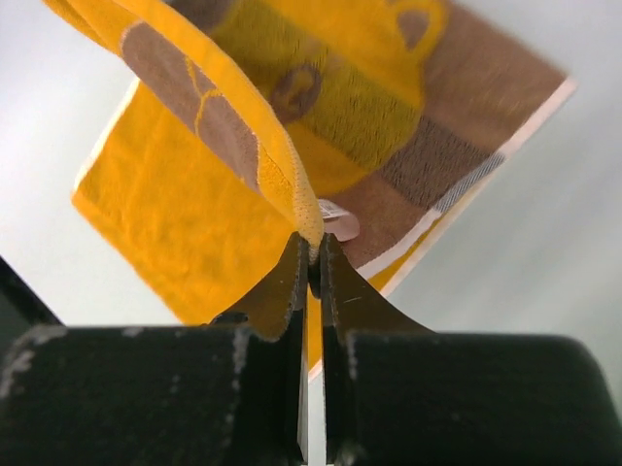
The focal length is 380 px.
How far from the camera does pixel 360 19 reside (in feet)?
0.78

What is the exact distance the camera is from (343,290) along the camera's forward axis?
94 mm

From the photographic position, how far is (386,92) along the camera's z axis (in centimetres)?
23.4

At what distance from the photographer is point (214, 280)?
28.1 cm

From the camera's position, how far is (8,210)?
0.37 meters

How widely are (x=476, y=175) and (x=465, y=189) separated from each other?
1.0cm

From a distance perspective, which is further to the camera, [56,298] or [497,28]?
[56,298]

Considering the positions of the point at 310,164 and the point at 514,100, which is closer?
the point at 514,100

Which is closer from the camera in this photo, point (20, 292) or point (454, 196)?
point (454, 196)

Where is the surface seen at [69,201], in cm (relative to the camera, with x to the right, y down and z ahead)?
(-21.9, -3.0, 33.4)

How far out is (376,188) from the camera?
23.7 centimetres

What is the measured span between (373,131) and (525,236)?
10.7cm

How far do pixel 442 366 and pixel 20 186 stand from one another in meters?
0.44

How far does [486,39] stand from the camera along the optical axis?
0.21 metres

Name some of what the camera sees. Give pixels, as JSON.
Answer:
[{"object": "small white label", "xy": [335, 218]}]

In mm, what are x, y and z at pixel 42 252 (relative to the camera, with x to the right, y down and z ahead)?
(-254, 16, 349)

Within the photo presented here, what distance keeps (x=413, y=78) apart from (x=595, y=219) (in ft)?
0.42

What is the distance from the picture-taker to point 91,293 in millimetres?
327
